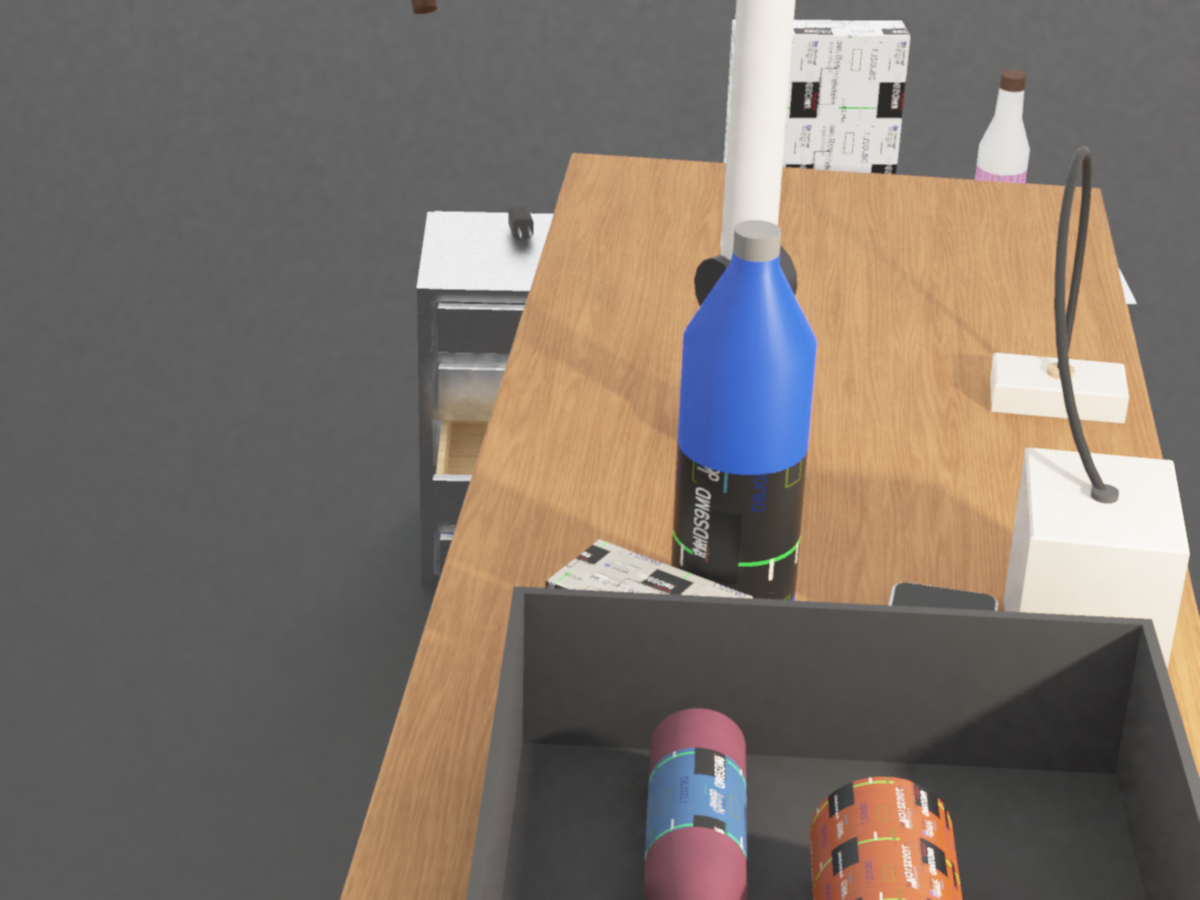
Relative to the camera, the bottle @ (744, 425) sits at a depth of 1.43 m.
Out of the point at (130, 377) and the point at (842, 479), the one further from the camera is the point at (130, 377).
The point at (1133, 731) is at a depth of 1.38 m.
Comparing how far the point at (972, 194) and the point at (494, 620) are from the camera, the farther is the point at (972, 194).
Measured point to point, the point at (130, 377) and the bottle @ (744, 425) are 1.99 m apart.
